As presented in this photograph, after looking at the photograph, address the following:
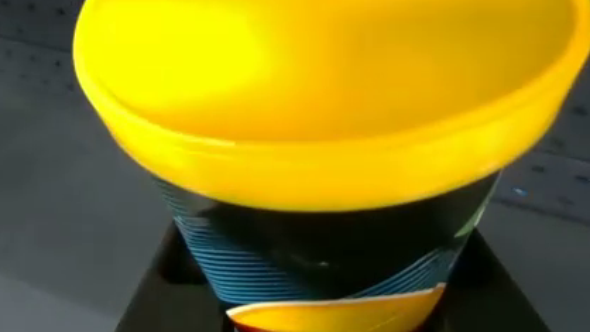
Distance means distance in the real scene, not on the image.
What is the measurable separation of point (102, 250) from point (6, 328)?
6.4cm

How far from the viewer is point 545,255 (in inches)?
11.29

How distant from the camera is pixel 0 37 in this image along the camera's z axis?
0.353m

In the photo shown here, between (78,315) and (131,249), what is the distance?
0.048 meters

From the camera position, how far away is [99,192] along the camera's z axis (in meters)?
0.314

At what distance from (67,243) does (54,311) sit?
0.046 meters

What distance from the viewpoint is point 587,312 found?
26.4cm

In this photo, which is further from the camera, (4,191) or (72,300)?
(4,191)

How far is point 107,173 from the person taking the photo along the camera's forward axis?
0.326 meters

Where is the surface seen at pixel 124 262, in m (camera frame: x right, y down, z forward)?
(-0.103, 0.059, 0.279)

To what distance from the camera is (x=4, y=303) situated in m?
0.260

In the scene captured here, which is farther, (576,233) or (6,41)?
(6,41)

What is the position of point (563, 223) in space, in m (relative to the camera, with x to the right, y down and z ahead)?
(0.170, 0.037, 0.301)

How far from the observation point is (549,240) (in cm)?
29.3

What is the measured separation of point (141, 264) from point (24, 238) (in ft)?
0.268

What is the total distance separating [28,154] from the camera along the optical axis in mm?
338

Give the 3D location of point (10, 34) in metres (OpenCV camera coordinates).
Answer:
(-0.219, -0.101, 0.347)

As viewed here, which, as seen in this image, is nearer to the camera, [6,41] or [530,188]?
[530,188]

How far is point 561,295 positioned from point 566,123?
0.322ft

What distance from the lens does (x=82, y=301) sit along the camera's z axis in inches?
10.30

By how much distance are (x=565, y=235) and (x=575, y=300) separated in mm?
44
